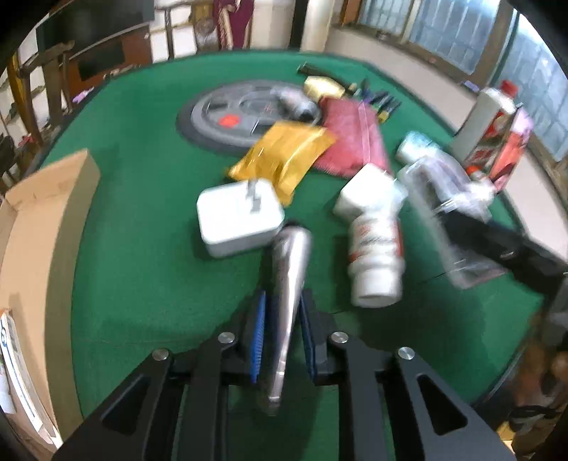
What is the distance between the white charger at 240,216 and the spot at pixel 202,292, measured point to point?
0.053 m
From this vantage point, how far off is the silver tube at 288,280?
0.109 m
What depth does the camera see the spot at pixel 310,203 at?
0.174 m
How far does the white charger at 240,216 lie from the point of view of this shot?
0.130 m
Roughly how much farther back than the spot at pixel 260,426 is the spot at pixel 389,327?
0.038 m
